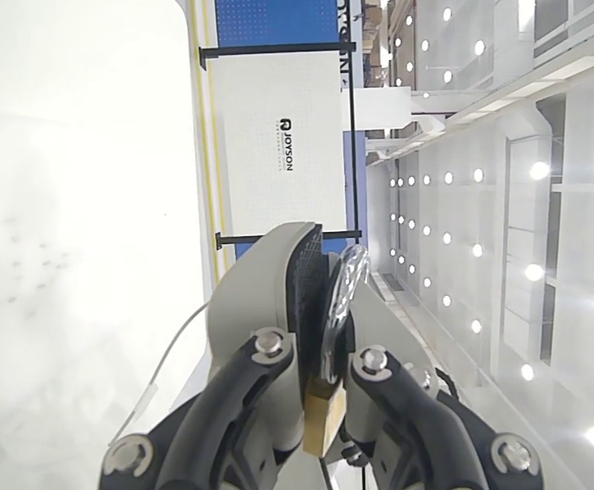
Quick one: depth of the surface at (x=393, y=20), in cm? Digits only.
1103
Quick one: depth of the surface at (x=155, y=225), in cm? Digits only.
53
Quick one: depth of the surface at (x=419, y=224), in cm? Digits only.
1141
